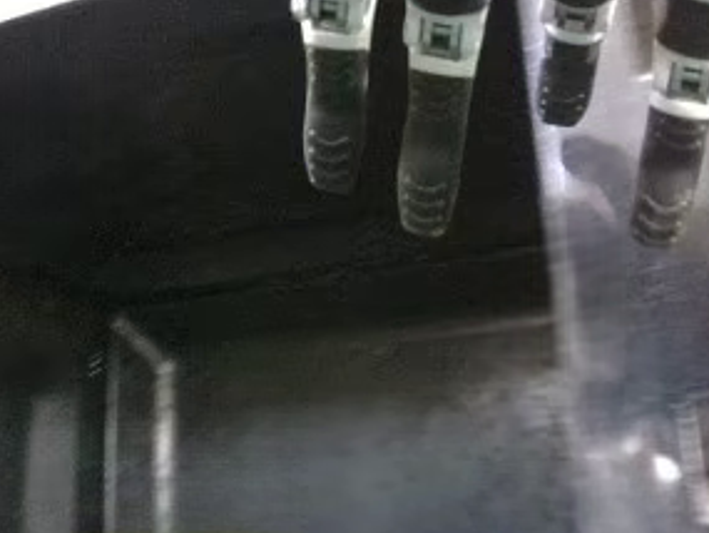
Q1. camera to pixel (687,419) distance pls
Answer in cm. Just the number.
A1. 15.4

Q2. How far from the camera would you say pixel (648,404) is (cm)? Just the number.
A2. 15.8

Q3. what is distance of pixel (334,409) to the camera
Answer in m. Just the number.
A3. 0.495

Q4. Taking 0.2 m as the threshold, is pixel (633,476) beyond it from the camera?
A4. No.

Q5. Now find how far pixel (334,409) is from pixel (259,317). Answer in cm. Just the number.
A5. 6.4

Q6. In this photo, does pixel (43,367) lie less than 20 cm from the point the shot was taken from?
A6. No.

